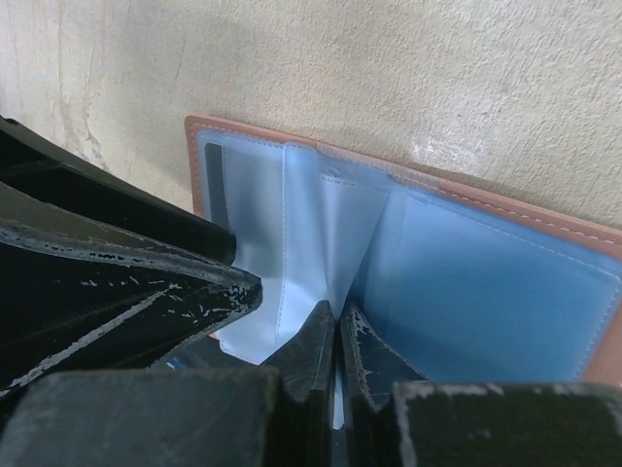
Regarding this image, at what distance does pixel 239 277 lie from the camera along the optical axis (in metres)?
0.13

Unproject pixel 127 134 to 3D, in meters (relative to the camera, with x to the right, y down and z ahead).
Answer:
(-0.084, -0.046, 0.203)

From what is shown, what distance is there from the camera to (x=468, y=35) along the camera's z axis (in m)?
0.10

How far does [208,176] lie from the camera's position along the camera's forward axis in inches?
6.31

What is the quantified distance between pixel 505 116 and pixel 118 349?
4.66 inches

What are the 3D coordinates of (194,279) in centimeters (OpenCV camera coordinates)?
(-3.3, 1.3, 12.3)

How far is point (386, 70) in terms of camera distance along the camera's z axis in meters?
0.11

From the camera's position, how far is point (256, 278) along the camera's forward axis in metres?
0.14

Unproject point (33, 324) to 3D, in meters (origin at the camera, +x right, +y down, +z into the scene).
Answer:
(-0.066, 0.022, 0.105)

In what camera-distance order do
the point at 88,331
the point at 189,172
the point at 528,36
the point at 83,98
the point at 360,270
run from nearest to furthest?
1. the point at 528,36
2. the point at 88,331
3. the point at 360,270
4. the point at 189,172
5. the point at 83,98

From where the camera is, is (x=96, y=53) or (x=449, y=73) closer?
(x=449, y=73)

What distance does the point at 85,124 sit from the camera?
0.737ft

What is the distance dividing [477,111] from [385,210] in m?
0.04

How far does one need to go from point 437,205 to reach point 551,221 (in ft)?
0.09

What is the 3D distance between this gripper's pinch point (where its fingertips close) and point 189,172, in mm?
89

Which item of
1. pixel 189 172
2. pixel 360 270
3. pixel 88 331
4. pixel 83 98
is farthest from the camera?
pixel 83 98

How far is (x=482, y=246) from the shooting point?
107 millimetres

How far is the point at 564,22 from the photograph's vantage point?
83 millimetres

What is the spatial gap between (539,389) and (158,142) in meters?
0.19

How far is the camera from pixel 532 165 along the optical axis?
9.7 centimetres

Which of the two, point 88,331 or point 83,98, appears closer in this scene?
point 88,331

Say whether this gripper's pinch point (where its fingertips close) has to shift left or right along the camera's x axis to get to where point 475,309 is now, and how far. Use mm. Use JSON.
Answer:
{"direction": "right", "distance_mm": 35}

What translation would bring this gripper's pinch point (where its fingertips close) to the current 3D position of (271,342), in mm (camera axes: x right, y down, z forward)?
(-26, 15, 21)

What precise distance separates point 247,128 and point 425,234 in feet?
0.24

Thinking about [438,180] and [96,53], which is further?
[96,53]

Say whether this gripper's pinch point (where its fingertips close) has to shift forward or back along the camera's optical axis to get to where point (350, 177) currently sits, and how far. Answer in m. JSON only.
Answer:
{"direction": "back", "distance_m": 0.024}
